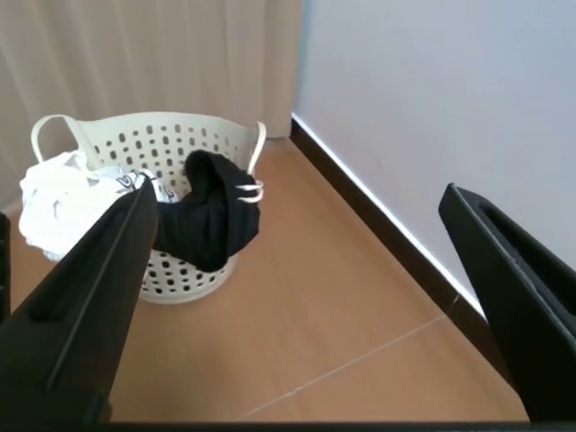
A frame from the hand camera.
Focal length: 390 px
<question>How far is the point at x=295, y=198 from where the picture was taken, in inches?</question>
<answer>About 48.4 inches</answer>
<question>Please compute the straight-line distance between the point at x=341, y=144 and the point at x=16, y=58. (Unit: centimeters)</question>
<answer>About 85.4 centimeters</answer>
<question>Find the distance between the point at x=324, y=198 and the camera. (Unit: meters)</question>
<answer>About 1.235 meters</answer>
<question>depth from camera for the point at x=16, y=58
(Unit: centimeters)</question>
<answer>About 86.3 centimeters</answer>
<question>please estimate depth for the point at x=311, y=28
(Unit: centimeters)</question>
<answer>About 112.1 centimeters</answer>
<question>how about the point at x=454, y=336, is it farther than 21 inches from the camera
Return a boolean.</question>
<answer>True</answer>
